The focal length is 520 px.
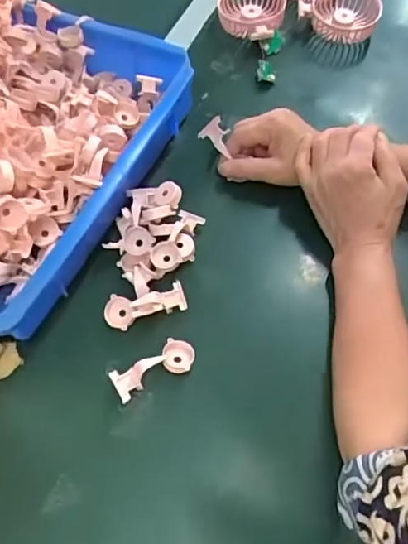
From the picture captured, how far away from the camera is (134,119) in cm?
56.9

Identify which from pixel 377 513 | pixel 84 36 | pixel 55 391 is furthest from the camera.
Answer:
pixel 84 36

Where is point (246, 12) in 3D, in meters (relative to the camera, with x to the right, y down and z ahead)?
(0.055, -0.339, 0.665)

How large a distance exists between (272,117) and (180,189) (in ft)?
0.401

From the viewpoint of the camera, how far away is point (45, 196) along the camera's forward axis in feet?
1.580

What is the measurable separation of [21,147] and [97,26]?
196 mm

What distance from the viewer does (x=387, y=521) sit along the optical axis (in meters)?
0.313

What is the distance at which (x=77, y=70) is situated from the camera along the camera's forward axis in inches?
24.71

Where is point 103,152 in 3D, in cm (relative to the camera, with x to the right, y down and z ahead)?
(-9.7, -11.6, 50.2)

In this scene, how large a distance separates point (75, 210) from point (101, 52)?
22.4 centimetres

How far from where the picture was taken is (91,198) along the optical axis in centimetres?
48.3

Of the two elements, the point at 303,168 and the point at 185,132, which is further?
the point at 185,132

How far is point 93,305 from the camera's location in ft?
1.658

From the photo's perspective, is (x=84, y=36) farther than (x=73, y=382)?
Yes

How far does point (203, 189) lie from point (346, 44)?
0.987ft

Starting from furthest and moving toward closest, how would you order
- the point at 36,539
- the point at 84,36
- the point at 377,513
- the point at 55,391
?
the point at 84,36, the point at 55,391, the point at 36,539, the point at 377,513

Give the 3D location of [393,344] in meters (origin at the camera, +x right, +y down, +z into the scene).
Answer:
(0.152, 0.058, 0.418)

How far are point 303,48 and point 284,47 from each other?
0.093 ft

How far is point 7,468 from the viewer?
43.3 cm

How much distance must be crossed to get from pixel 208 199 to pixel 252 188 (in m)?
0.049

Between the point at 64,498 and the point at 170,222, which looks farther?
the point at 170,222

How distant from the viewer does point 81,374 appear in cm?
47.9

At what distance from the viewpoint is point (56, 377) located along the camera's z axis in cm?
47.4
